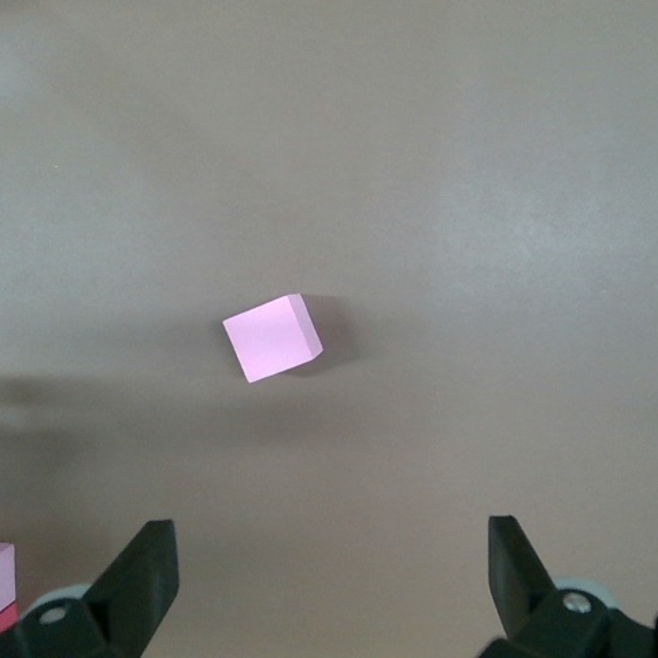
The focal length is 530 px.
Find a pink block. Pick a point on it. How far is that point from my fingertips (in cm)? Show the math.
Where the fingertips would meet: at (334, 524), depth ≈ 16.4 cm
Pink block: at (273, 336), depth ≈ 45.2 cm
Ahead = object depth − fingertip depth = 45.2 − 16.4 = 28.8 cm
Right of the fingertips ≈ -7.1 cm
Down from the fingertips ≈ -5.5 cm
Distance = √(ahead² + right² + down²) = √(28.8² + (-7.1)² + (-5.5)²) = 30.2 cm
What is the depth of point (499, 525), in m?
0.143
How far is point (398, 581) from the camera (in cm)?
52.9
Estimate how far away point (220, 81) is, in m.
0.494
